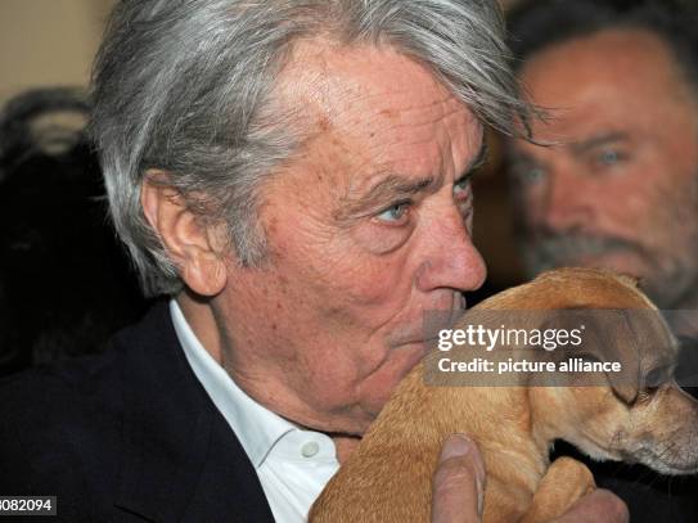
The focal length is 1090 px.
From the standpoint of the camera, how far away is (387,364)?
2310mm

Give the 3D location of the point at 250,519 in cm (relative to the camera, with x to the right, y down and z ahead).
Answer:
(-20, 52, 220)

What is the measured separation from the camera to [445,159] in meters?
2.18

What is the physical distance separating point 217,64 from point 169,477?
2.78 ft

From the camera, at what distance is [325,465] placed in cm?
241

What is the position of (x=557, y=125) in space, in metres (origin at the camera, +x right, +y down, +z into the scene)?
(0.78, -0.51, 4.09)

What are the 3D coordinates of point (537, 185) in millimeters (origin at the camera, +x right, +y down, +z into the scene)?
(748, -300, 4295)

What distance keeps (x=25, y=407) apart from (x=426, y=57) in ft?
3.81

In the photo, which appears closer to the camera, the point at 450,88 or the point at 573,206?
the point at 450,88

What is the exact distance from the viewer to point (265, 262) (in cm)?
222

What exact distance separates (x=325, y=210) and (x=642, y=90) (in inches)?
101

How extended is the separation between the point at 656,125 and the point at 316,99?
254cm

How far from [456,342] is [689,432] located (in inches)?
23.0

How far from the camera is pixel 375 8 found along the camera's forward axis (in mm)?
2168

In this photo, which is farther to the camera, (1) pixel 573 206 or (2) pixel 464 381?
(1) pixel 573 206

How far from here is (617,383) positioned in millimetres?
2315

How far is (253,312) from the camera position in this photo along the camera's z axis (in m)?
2.27

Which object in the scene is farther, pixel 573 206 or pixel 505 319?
pixel 573 206

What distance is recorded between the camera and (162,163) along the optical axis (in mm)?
2282

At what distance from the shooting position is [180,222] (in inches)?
91.5

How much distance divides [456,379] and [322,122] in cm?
62
